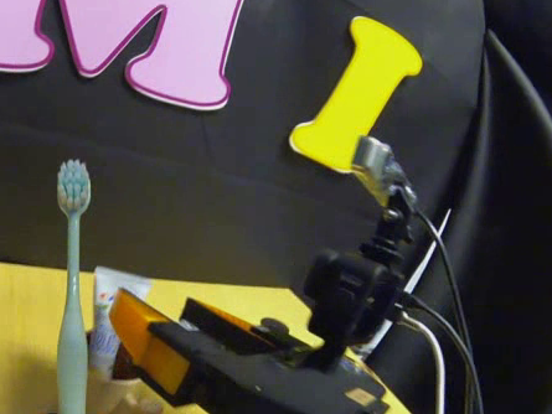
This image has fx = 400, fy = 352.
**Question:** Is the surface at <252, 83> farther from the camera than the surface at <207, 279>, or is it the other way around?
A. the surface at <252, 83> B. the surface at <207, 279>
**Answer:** B. the surface at <207, 279>

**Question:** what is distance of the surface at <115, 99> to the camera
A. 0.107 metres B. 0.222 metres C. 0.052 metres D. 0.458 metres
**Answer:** D. 0.458 metres

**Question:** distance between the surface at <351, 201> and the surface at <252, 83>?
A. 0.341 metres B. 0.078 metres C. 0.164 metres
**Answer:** A. 0.341 metres

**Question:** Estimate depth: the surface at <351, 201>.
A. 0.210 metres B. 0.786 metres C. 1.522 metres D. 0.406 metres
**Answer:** B. 0.786 metres

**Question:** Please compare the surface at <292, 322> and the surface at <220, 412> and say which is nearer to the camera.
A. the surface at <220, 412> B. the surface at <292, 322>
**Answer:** A. the surface at <220, 412>

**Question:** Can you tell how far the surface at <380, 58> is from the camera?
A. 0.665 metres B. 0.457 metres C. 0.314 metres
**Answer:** A. 0.665 metres

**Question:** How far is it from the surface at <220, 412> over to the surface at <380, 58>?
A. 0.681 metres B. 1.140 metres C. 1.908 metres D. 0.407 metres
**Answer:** A. 0.681 metres

